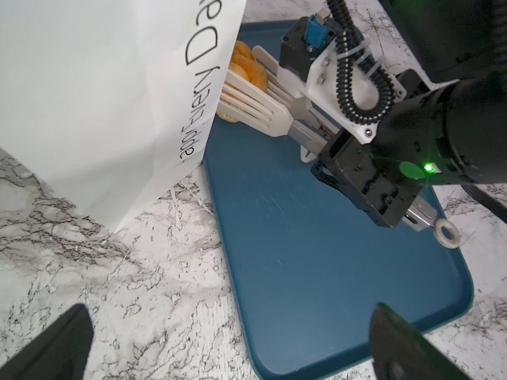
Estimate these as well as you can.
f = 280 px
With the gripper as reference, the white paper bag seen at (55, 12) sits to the left.
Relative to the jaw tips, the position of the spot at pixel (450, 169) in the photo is higher.
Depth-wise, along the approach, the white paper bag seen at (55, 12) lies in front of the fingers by 0.016 m.
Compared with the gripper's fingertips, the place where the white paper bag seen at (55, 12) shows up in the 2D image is higher.
